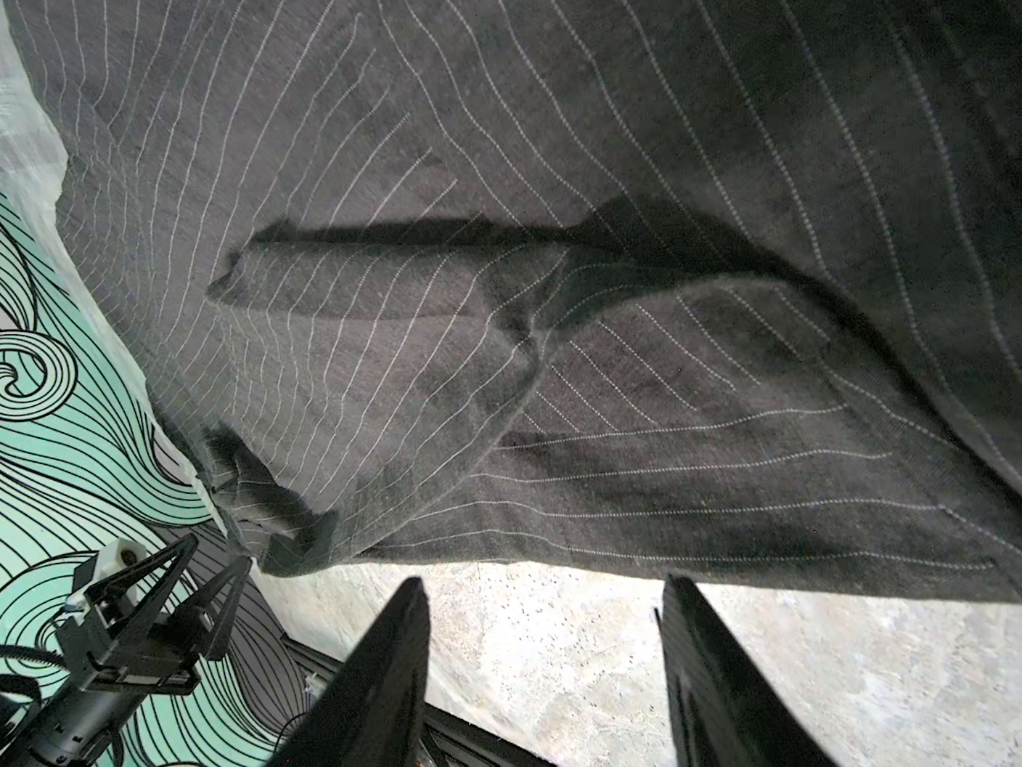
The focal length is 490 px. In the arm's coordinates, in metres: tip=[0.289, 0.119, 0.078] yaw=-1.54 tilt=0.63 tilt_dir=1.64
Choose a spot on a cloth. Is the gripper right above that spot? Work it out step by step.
Cloth: pixel (589, 229)
Going straight down, the gripper lands at: (670, 418)
Gap right in the image: about -0.028 m
Gap up in the image: about 0.048 m
Image right, in the arm's axes = (cos(yaw), sin(yaw)) = (cos(-1.54), sin(-1.54)) = (0.031, -1.000)
Image up, in the arm's axes = (-sin(yaw), cos(yaw)) = (1.000, 0.031)
Move = gap right * image right + gap up * image up = -0.028 * (0.031, -1.000) + 0.048 * (1.000, 0.031) = (0.047, 0.029) m
Target = tip + move = (0.289, 0.119) + (0.047, 0.029) = (0.336, 0.148) m
Length of the move = sqrt(0.047^2 + 0.029^2) = 0.055 m
Lined up (within 0.02 m)? 0.055 >= 0.02, so no
